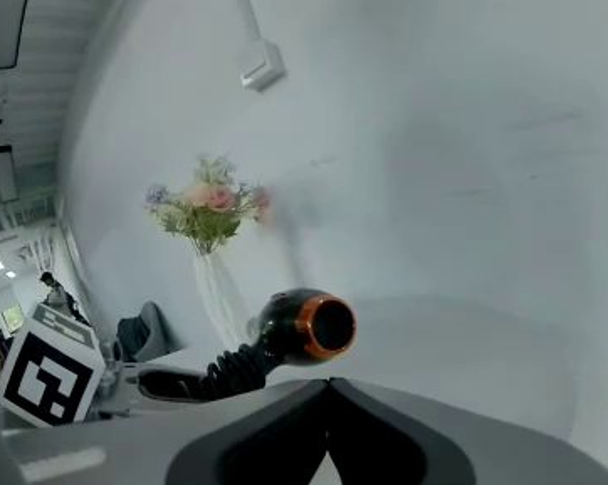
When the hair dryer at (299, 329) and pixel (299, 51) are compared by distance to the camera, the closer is the hair dryer at (299, 329).
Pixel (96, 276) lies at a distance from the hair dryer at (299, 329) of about 2683 mm.
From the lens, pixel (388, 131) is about 429 mm away.
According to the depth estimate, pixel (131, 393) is 172 mm from the camera.
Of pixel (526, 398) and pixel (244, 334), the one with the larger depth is pixel (244, 334).
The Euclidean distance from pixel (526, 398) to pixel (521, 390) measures 12 mm.
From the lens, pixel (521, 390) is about 185 mm away.
